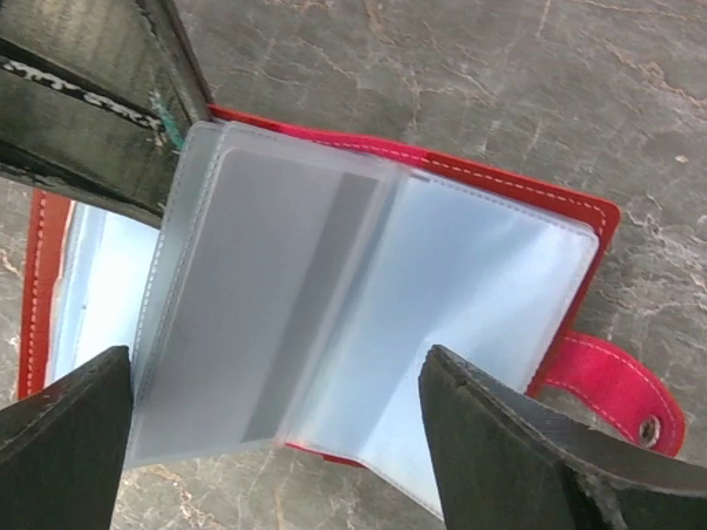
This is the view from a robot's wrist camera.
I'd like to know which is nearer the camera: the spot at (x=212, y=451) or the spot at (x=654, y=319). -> The spot at (x=212, y=451)
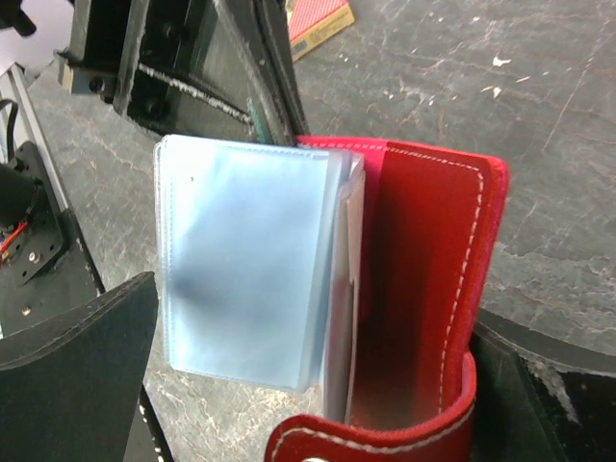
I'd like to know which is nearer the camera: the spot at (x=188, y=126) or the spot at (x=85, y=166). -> The spot at (x=188, y=126)
